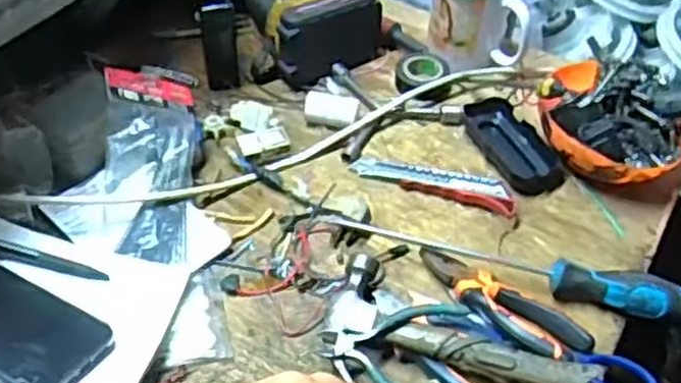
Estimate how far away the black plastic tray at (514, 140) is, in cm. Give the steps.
Edges: (474, 102), (553, 191)
True span parallel to the image plane ~ 11.7 cm
Apparent span = sqrt((553 - 474)**2 + (191 - 102)**2) = 119 px
Focal length ~ 760 px
Distance from the camera = focal length * true span / apparent span = 760 * 11.7 / 119 = 74.7 cm
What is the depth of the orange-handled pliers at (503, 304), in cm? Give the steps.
Edges: (420, 257), (595, 348)
True span parallel to the image plane ~ 16.2 cm
Apparent span = sqrt((595 - 420)**2 + (348 - 257)**2) = 197 px
Distance from the camera = focal length * true span / apparent span = 760 * 16.2 / 197 = 62.5 cm
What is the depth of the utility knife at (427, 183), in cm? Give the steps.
Edges: (353, 162), (515, 207)
True span parallel to the image plane ~ 15.8 cm
Apparent span = sqrt((515 - 353)**2 + (207 - 162)**2) = 168 px
Distance from the camera = focal length * true span / apparent span = 760 * 15.8 / 168 = 71.5 cm
